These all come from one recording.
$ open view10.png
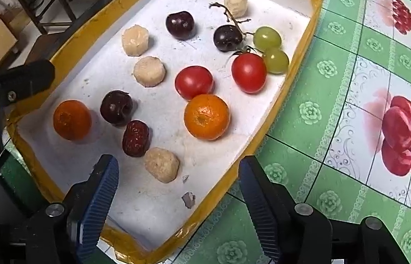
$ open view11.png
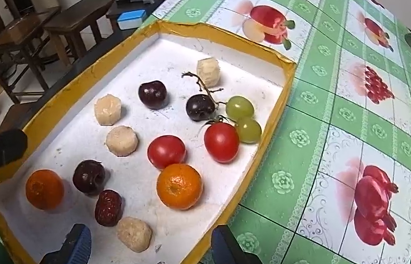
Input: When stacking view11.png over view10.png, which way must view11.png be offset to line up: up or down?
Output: Up.
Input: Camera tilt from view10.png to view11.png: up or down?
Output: Up.
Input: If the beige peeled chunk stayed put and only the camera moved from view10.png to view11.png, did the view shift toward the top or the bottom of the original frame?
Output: The top.
